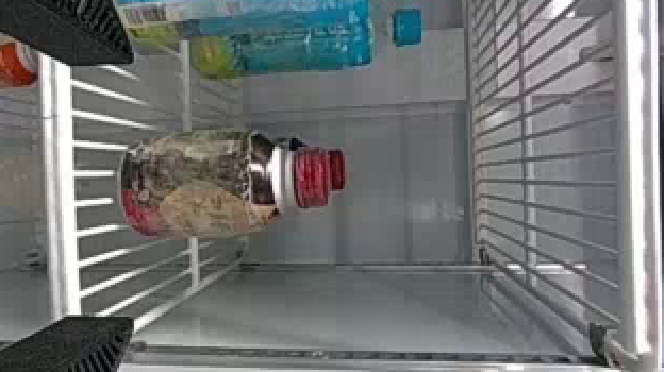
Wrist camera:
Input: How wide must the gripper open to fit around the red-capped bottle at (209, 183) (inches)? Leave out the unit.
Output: 2.6
